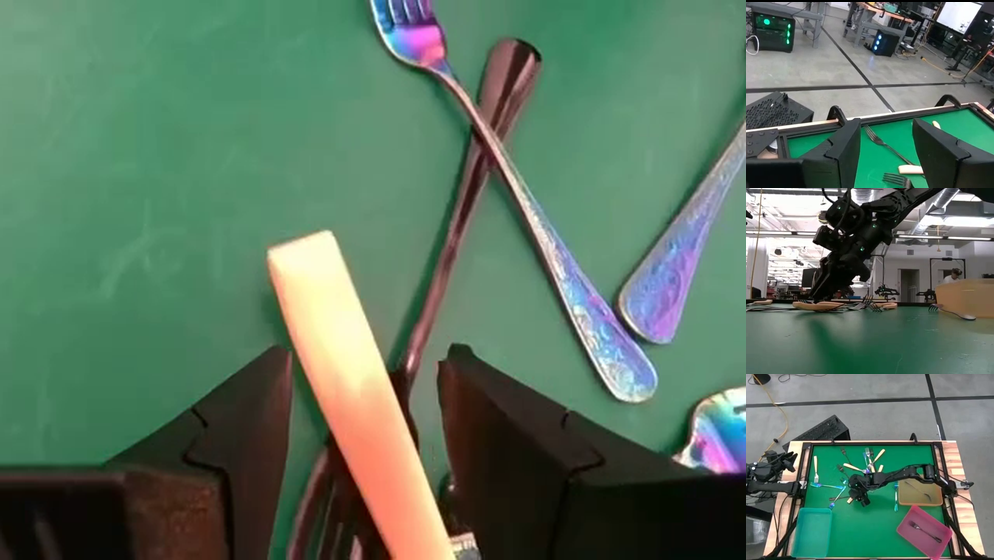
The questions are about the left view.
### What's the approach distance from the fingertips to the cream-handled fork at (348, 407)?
1.0 centimetres

